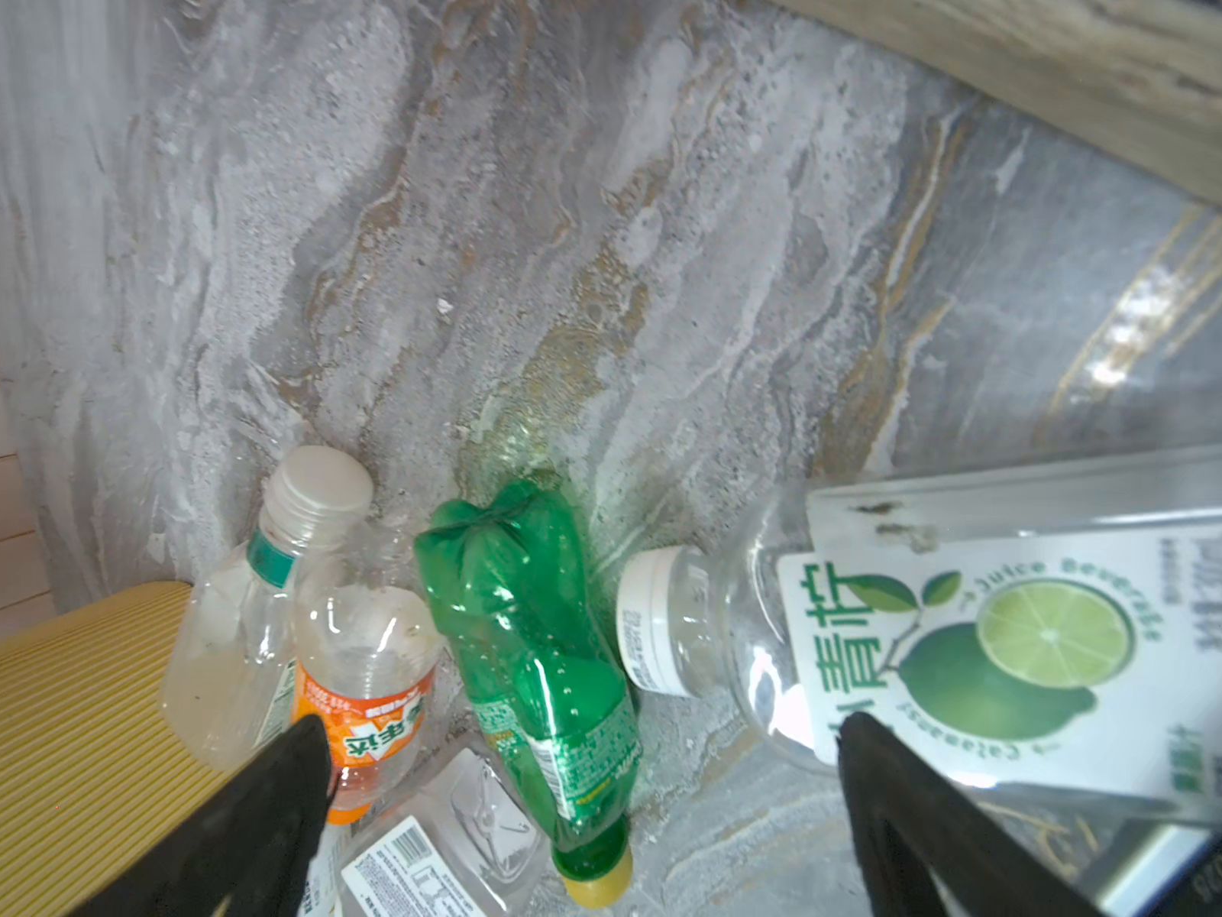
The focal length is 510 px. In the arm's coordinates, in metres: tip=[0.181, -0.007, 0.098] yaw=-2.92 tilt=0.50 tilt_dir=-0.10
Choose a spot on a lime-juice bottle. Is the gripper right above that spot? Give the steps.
Lime-juice bottle: pixel (503, 575)
Going straight down, the gripper lands at: (686, 589)
Error right in the image ≈ -0.056 m
Error up in the image ≈ -0.006 m (measured parallel to the ground, though from here the point appears above the landing spot)
Image right, in the arm's axes = (cos(yaw), sin(yaw)) = (cos(-2.92), sin(-2.92)) = (-0.976, -0.220)
Image up, in the arm's axes = (-sin(yaw), cos(yaw)) = (0.220, -0.976)
Move = error right * image right + error up * image up = -0.056 * (-0.976, -0.220) + (-0.006) * (0.220, -0.976) = (0.053, 0.018) m
New position = tip + move = (0.181, -0.007) + (0.053, 0.018) = (0.234, 0.011) m
Length of the move = sqrt(0.053^2 + 0.018^2) = 0.056 m
Lined up (within 0.02 m)? 0.056 >= 0.02, so no
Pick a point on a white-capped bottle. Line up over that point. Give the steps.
White-capped bottle: pixel (228, 682)
Going straight down, the gripper lands at: (686, 589)
Error right in the image ≈ -0.204 m
Error up in the image ≈ -0.090 m
Image right, in the arm's axes = (cos(yaw), sin(yaw)) = (cos(-2.92), sin(-2.92)) = (-0.976, -0.220)
Image up, in the arm's axes = (-sin(yaw), cos(yaw)) = (0.220, -0.976)
Move = error right * image right + error up * image up = -0.204 * (-0.976, -0.220) + (-0.090) * (0.220, -0.976) = (0.179, 0.133) m
New position = tip + move = (0.181, -0.007) + (0.179, 0.133) = (0.360, 0.126) m
Length of the move = sqrt(0.179^2 + 0.133^2) = 0.223 m
Lined up already (within 0.02 m)? 0.223 >= 0.02, so no
